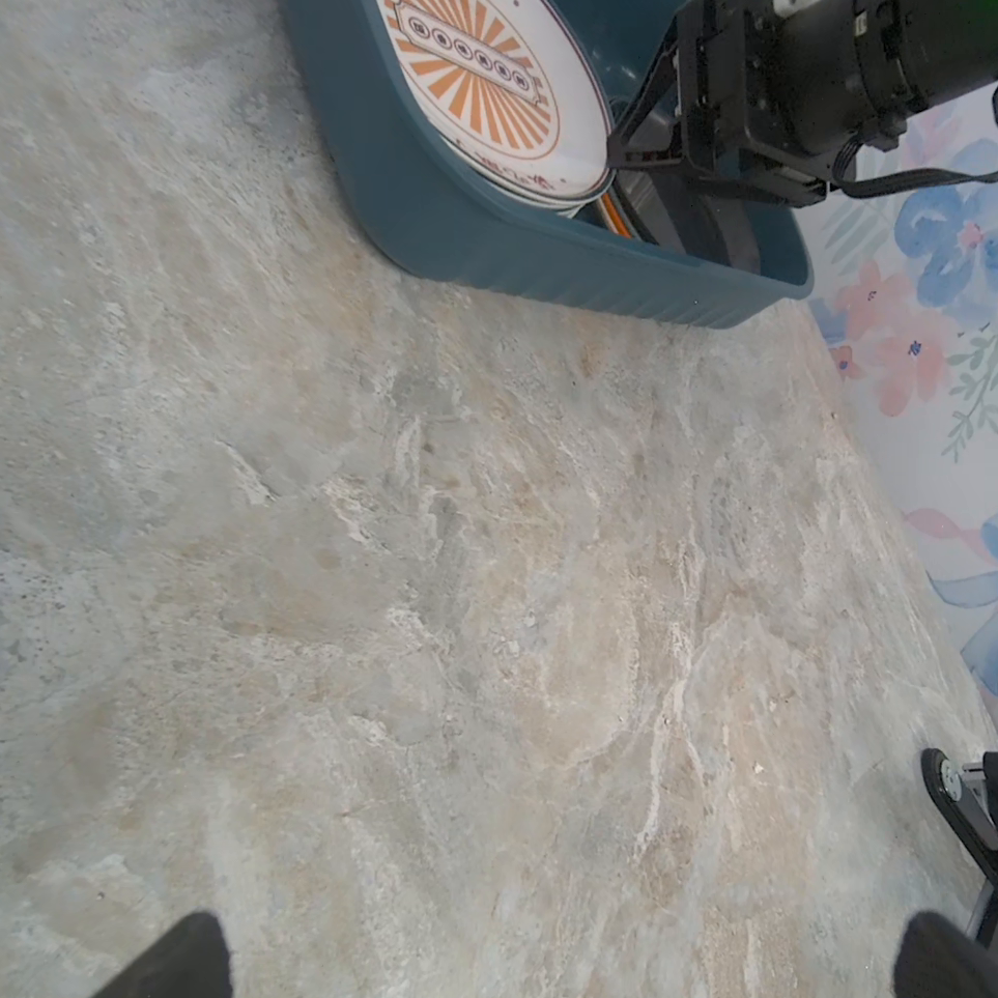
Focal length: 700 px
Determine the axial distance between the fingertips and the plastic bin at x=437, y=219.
253 millimeters
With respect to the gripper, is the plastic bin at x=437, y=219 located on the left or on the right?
left
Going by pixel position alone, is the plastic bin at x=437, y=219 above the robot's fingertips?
yes
